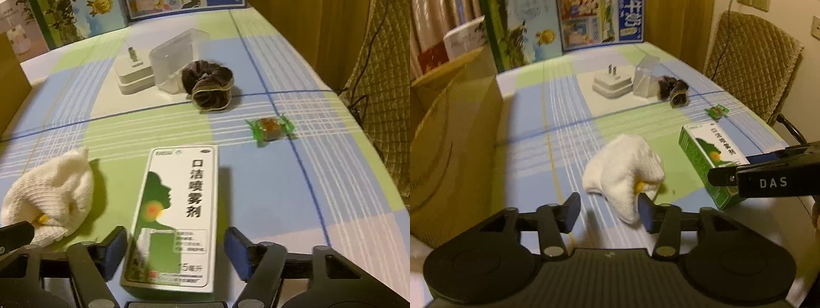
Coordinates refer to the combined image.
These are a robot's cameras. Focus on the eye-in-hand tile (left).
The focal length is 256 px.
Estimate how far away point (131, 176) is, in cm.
23.8
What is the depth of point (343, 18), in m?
0.580
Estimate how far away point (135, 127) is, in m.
0.284
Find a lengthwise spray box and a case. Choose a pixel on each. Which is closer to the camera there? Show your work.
Lengthwise spray box: pixel (176, 218), depth ≈ 14.7 cm
Case: pixel (176, 54), depth ≈ 29.2 cm
Compare the depths: 14.7 < 29.2
Closer to the camera: lengthwise spray box
